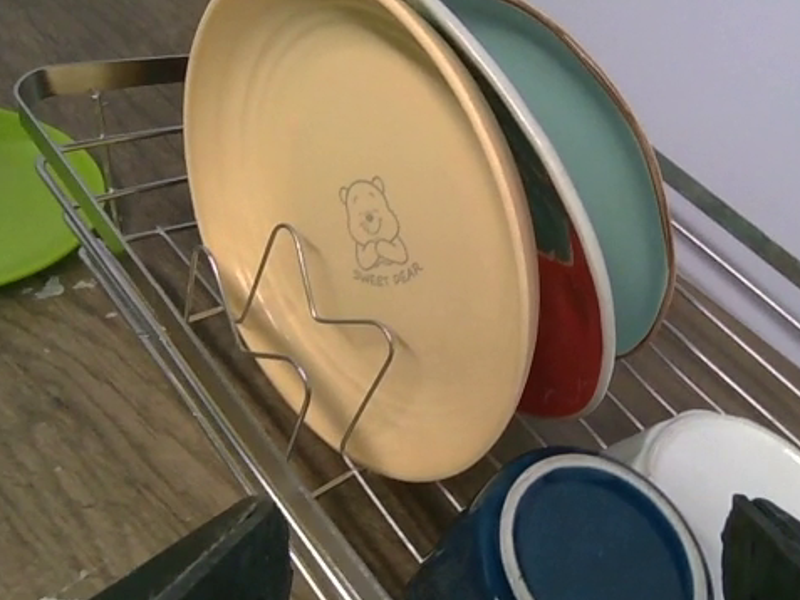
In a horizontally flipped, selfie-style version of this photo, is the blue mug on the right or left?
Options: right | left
left
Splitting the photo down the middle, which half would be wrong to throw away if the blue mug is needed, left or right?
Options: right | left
right
